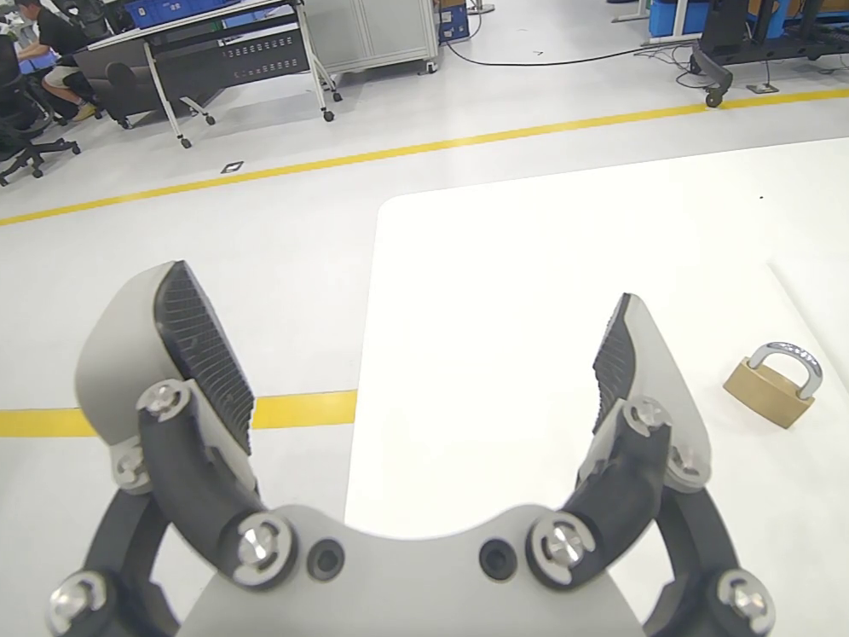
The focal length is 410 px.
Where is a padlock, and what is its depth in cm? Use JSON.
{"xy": [753, 382], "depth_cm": 25.8}
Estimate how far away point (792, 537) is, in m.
0.219
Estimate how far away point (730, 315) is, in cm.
32.7
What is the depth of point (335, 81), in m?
3.257
